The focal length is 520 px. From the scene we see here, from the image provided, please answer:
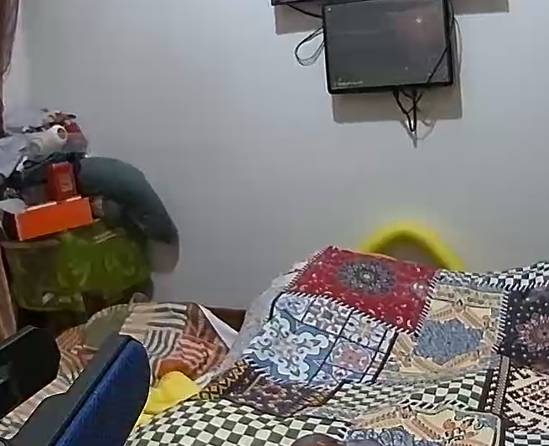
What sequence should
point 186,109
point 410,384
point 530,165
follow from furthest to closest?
point 186,109 → point 530,165 → point 410,384

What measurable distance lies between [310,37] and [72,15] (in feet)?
3.74

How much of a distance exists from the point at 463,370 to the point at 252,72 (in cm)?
134.9

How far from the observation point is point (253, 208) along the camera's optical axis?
1896mm

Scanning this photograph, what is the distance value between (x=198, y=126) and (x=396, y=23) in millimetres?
827

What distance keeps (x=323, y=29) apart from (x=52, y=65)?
133.0 centimetres

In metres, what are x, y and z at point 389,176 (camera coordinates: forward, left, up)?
(1.659, -0.373, 0.152)

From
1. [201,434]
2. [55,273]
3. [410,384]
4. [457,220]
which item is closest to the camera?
[201,434]

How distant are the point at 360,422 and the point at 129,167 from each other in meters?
1.53

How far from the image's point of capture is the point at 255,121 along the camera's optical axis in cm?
180.4

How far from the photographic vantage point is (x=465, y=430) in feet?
1.66

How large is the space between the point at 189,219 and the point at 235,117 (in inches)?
17.72

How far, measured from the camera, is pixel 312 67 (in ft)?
5.48

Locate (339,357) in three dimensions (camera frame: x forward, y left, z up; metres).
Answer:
(0.790, -0.098, -0.211)

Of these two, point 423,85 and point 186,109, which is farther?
point 186,109

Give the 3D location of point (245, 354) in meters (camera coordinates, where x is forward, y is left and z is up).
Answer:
(0.762, 0.047, -0.196)

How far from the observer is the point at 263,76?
1.75 meters

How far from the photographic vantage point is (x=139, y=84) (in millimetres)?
1968

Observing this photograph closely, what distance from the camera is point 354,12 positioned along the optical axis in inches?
58.79

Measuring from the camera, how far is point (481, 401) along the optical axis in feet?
1.89

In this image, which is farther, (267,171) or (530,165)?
(267,171)

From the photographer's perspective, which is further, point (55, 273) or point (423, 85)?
point (55, 273)

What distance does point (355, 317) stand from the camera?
2.861 ft
